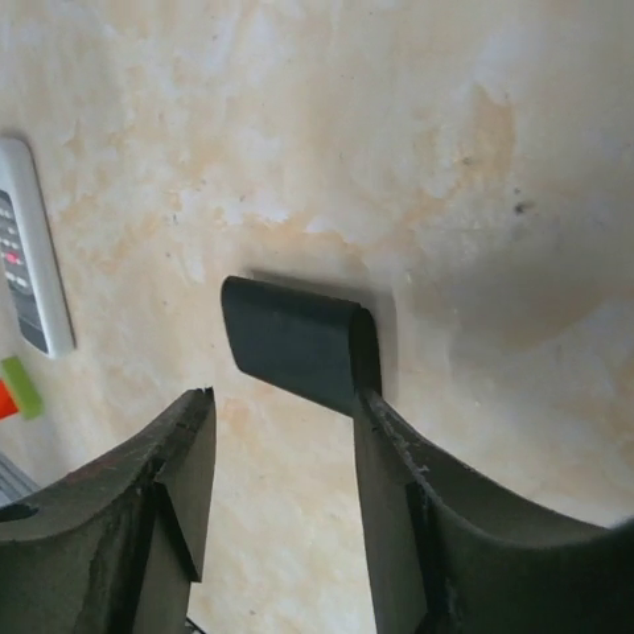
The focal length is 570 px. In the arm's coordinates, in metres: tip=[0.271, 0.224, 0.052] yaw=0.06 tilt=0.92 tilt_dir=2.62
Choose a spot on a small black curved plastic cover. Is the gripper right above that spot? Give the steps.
Small black curved plastic cover: pixel (296, 337)
Going straight down, the gripper lands at: (356, 364)
Offset right in the image ≈ -0.022 m
Offset up in the image ≈ 0.001 m
Image right, in the arm's axes = (cos(yaw), sin(yaw)) = (cos(0.06), sin(0.06)) = (0.998, 0.060)
Image up, in the arm's axes = (-sin(yaw), cos(yaw)) = (-0.060, 0.998)
Move = offset right × image right + offset up × image up = -0.022 × (0.998, 0.060) + 0.001 × (-0.060, 0.998) = (-0.022, 0.000) m
New position = tip + move = (0.271, 0.224) + (-0.022, 0.000) = (0.249, 0.224) m
Length of the move = √((-0.022)² + 0.000²) = 0.022 m
Lined up (within 0.02 m)? 0.022 ≥ 0.02, so no
